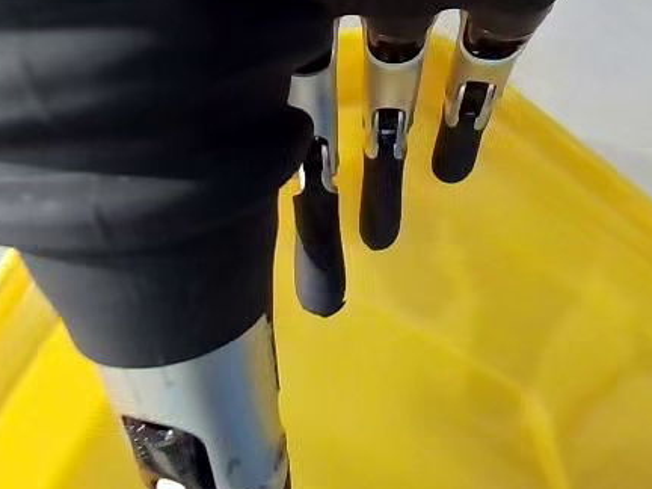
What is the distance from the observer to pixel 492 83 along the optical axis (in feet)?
0.412

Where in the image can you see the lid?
(524, 430)

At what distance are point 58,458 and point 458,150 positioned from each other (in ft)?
0.503

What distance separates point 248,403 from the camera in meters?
0.067

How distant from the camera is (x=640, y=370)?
18.2 centimetres

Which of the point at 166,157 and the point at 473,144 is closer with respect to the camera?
the point at 166,157

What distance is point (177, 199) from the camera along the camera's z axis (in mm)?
49

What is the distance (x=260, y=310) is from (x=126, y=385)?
0.066 feet

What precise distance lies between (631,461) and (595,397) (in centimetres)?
2.9

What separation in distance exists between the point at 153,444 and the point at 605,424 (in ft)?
0.591

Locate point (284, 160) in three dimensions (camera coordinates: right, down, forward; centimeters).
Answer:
(-0.5, -1.0, 5.6)

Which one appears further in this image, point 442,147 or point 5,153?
point 442,147

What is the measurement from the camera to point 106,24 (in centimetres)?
4.1

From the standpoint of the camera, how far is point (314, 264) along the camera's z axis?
13.0 cm

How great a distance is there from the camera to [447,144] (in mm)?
141

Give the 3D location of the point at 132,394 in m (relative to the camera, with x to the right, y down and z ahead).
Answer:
(-0.026, 0.020, 0.061)

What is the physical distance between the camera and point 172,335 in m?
0.057
